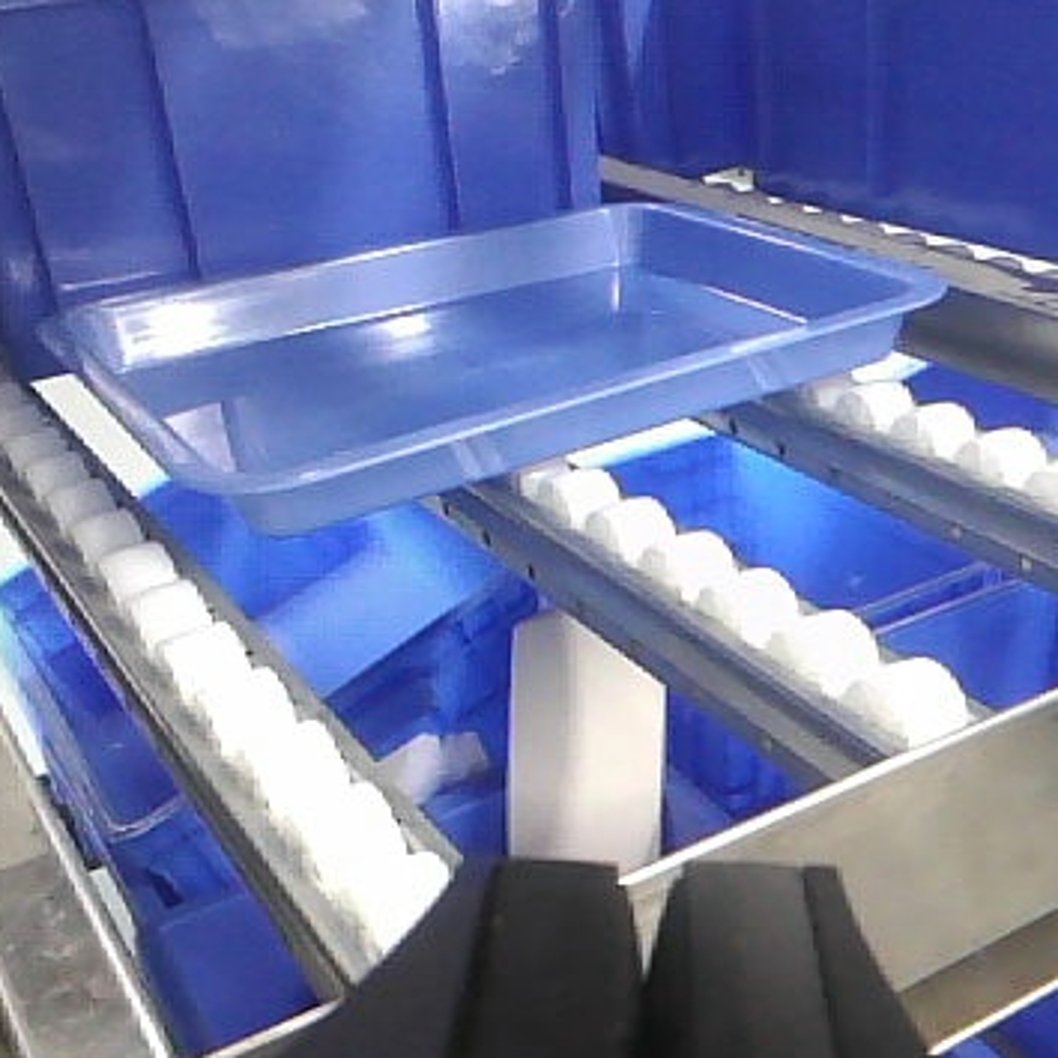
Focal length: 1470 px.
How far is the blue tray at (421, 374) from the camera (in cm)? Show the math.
Real size ~ 31.9 cm
Endpoints: (133, 428), (935, 279)
Size in the image = sqrt((935 - 133)**2 + (428 - 279)**2) = 816 px
Depth = focal length * real size / size in the image = 1470 * 31.9 / 816 = 57.5 cm
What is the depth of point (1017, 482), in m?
0.54
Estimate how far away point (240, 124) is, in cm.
68.1
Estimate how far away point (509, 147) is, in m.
0.74
